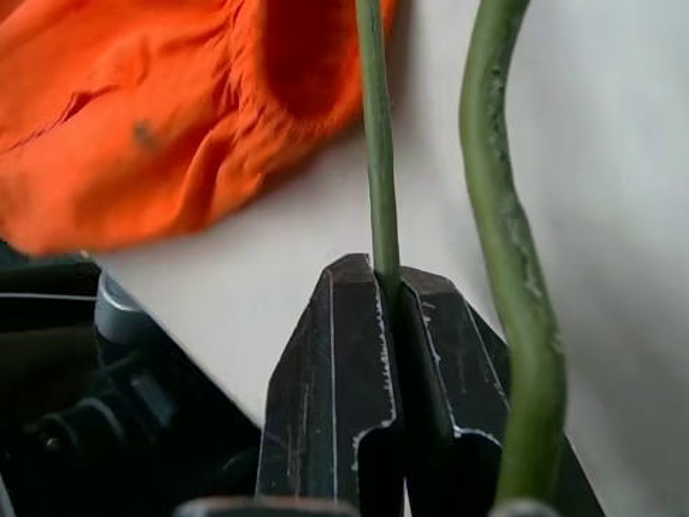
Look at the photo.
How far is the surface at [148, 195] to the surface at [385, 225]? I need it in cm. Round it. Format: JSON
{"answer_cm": 10}
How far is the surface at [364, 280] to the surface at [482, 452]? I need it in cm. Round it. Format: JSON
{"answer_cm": 3}
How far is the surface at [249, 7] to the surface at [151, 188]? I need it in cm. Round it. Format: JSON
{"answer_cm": 6}
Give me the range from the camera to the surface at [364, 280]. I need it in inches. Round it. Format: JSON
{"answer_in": 3}
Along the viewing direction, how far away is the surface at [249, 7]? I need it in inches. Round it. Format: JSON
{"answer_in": 5}
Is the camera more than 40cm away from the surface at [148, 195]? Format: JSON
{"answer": false}
